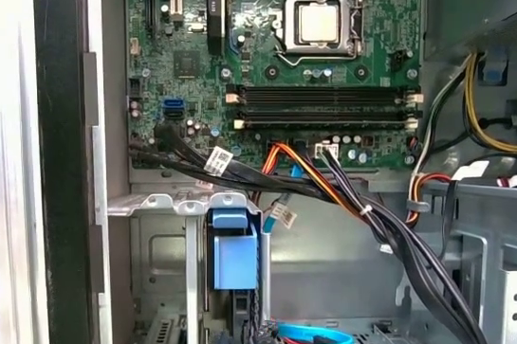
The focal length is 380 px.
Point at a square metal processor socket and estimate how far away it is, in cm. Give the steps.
Pixel: (319, 19)
Opposite edges: (299, 22), (338, 22)
Size in pixels = 338 - 299 = 39 px
Actual size ~ 3.2 cm
Distance from the camera = focal length * actual size / size in pixels = 380 * 3.2 / 39 = 31.2 cm
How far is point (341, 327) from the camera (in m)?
0.346
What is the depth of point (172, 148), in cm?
27.0
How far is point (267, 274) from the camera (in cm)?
19.6
